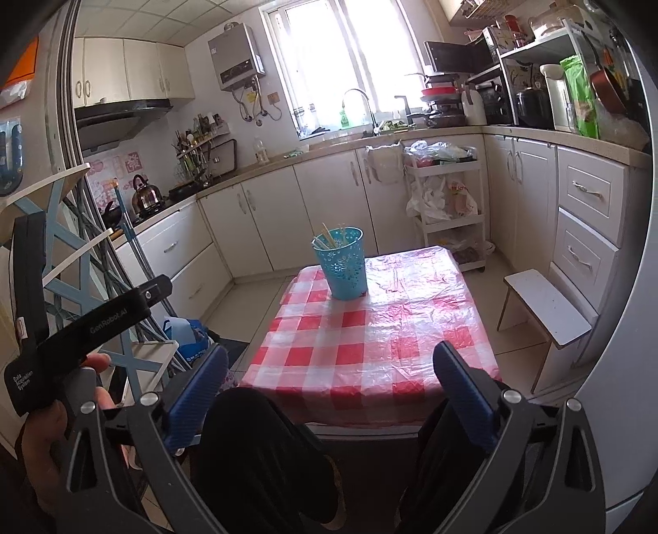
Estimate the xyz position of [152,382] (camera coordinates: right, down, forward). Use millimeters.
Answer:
(-406, 244, 432)

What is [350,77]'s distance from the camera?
1.505m

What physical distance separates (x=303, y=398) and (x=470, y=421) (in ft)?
1.363

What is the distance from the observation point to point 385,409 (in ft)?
1.325

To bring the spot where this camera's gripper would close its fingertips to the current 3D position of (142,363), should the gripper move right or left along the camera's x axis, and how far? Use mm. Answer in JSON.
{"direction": "left", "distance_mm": 416}

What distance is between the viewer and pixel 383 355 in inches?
18.59

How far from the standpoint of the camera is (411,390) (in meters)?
0.382

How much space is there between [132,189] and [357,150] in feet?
5.619

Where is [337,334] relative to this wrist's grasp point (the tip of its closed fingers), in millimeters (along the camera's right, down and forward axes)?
(15, 96, 433)

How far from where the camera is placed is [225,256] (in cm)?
178.7

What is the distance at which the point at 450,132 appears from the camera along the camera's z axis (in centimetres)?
109.8

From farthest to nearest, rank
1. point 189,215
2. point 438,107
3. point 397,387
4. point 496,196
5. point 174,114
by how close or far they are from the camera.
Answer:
point 174,114
point 189,215
point 438,107
point 496,196
point 397,387

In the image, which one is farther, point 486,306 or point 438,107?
point 438,107

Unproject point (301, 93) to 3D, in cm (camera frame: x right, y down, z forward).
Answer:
(-23.1, -143.7, 162.0)

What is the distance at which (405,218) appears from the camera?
55.88 inches

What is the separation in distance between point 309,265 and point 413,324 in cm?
125.0

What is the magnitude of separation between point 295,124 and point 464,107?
1.236 meters

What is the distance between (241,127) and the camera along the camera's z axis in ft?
5.669

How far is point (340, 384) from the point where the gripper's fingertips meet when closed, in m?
0.344

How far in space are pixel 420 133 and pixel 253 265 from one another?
4.614 feet

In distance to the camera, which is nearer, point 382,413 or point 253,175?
point 382,413

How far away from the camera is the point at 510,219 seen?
1016mm

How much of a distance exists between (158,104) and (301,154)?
1161 millimetres

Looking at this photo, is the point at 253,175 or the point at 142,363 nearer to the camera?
the point at 142,363

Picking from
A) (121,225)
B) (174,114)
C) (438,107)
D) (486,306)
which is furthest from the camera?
(174,114)

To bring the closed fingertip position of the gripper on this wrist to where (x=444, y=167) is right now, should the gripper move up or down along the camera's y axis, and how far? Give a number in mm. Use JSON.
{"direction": "up", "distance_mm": 522}

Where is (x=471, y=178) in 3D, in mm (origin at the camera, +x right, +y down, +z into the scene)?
(773, -529, 1161)
